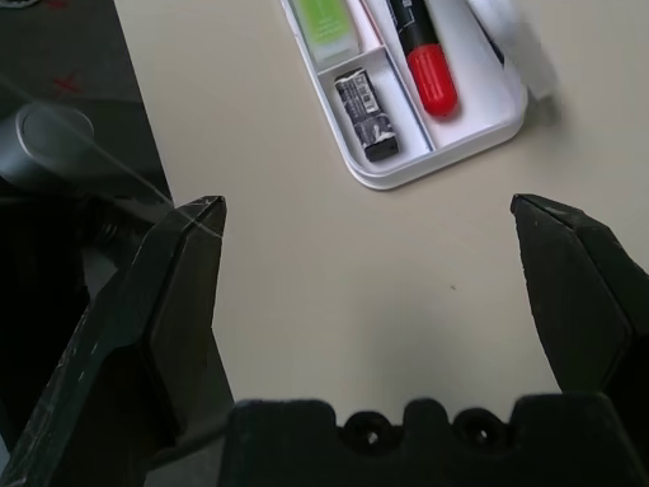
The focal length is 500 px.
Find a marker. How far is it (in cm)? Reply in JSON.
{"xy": [429, 70], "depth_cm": 22.7}
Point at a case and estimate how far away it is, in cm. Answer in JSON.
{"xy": [485, 112], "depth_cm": 22.3}
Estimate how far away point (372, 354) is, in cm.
20.5
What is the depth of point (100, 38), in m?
1.206
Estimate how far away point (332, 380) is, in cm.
20.4
